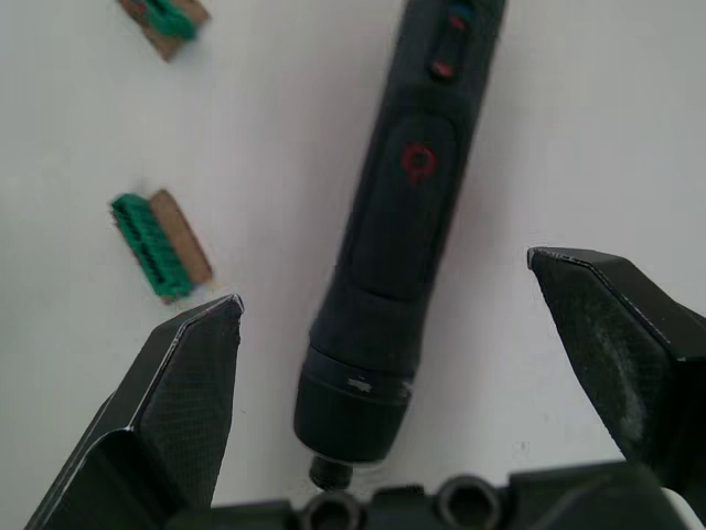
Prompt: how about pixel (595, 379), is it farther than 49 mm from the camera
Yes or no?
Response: yes

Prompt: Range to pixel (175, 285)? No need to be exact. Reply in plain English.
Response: 163 mm from the camera.

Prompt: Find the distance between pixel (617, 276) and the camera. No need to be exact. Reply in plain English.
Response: Around 75 mm.

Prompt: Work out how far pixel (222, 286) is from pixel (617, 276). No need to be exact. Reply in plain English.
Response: approx 132 mm

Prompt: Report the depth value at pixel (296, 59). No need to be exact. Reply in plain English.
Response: Roughly 163 mm.

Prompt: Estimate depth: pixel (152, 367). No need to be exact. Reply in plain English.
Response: Roughly 70 mm from the viewpoint.

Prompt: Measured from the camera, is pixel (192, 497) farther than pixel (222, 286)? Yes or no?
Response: no

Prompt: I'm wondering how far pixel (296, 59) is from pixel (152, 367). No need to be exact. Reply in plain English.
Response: I get 133 mm.

